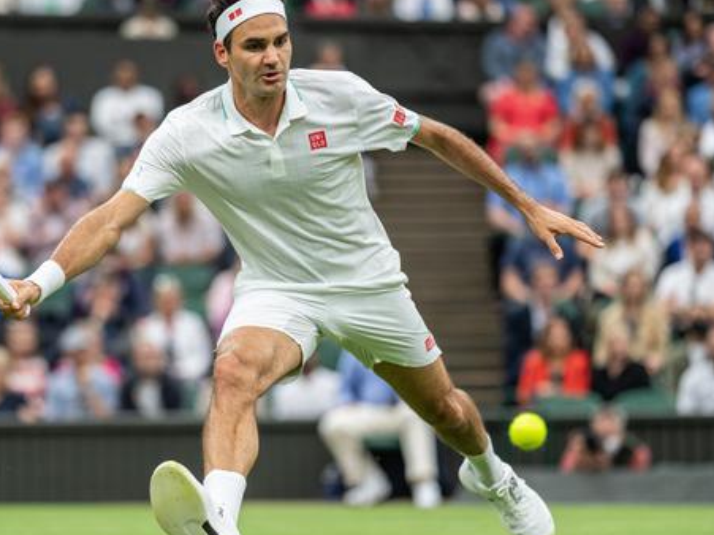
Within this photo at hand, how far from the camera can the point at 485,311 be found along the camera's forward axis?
20370 millimetres

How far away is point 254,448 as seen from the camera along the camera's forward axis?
7669 mm

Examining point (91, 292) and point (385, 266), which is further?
point (91, 292)

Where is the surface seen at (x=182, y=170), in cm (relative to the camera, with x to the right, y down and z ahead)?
(-65, -36, 817)

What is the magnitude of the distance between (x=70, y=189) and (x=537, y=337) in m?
4.42

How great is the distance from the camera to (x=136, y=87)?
20.9m

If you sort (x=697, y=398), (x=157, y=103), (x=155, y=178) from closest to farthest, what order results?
1. (x=155, y=178)
2. (x=697, y=398)
3. (x=157, y=103)

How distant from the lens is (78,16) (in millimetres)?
22100

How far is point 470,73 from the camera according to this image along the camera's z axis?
22635 mm

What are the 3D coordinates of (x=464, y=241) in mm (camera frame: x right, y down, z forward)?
(1039, -252, 21201)

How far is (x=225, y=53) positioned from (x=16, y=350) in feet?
34.1

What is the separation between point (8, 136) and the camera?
20.2m

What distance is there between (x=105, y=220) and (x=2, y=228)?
11672mm

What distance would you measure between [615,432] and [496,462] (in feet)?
25.9

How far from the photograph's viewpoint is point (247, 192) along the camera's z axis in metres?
8.16

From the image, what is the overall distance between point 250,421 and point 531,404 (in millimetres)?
10229

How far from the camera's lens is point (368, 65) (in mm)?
22485

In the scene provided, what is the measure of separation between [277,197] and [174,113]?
499 mm

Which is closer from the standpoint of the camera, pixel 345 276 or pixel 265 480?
pixel 345 276

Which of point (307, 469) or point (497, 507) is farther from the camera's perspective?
point (307, 469)

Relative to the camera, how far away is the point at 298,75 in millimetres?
8386

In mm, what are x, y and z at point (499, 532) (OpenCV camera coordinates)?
(829, 1543, 12772)

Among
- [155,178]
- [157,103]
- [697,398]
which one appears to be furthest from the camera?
[157,103]
